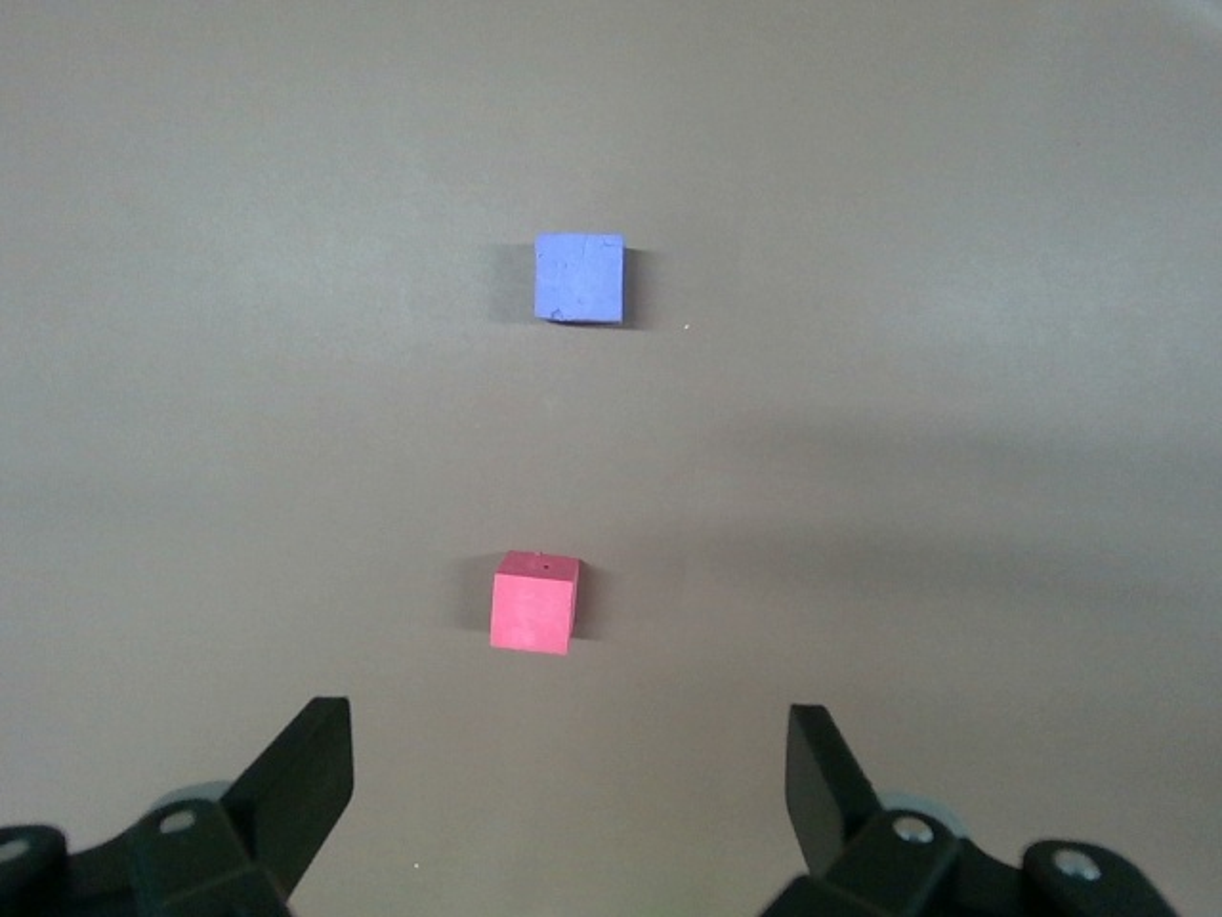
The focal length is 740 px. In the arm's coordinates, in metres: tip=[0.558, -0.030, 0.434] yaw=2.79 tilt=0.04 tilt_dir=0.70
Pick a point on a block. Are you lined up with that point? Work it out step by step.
Block: at (531, 583)
Where the gripper would land: (616, 476)
Offset right in the image ≈ -0.064 m
Offset up in the image ≈ -0.073 m
Image right, in the arm's axes = (cos(yaw), sin(yaw)) = (cos(2.79), sin(2.79)) = (-0.939, 0.344)
Image up, in the arm's axes = (-sin(yaw), cos(yaw)) = (-0.344, -0.939)
Move = offset right * image right + offset up * image up = -0.064 * (-0.939, 0.344) + (-0.073) * (-0.344, -0.939) = (0.085, 0.047) m
Goal = tip + move = (0.558, -0.030) + (0.085, 0.047) = (0.643, 0.017) m
Distance to move = sqrt(0.085^2 + 0.047^2) = 0.097 m
Lined up (within 0.02 m)? 0.097 >= 0.02, so no
